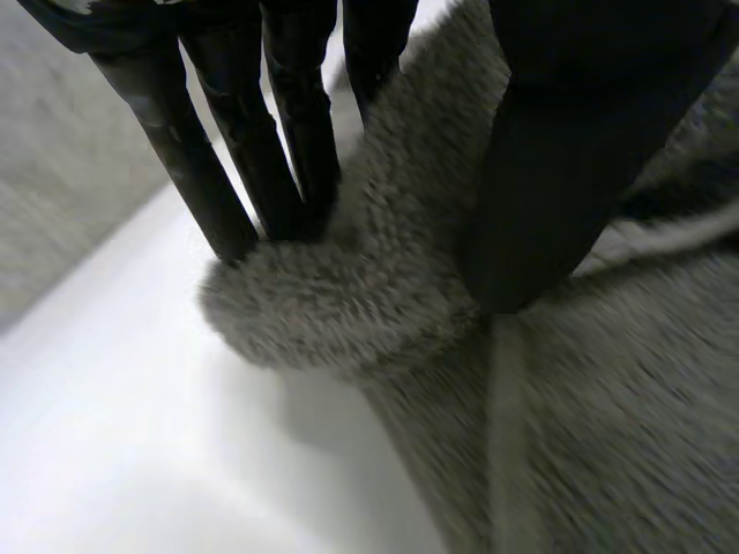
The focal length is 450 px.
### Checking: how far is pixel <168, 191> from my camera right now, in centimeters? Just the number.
59.6

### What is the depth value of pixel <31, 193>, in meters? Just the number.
0.507

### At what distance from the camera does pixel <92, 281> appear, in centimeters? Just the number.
49.2

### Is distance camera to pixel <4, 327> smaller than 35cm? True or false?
false

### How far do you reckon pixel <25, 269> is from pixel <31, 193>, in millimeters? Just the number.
86

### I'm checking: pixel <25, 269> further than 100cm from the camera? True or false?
false

